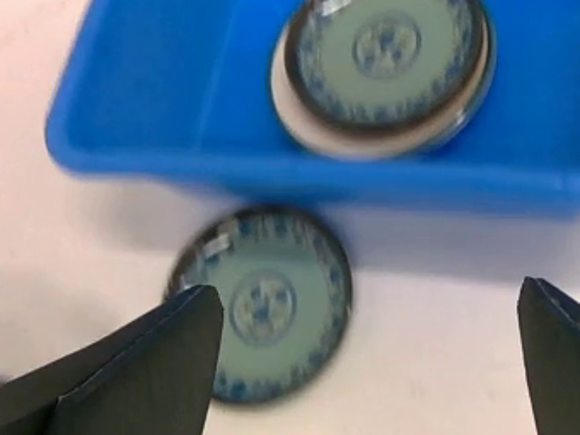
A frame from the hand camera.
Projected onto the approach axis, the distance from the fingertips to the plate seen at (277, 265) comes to 21.0 cm.
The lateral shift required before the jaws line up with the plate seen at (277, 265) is 7.9 cm to the left.
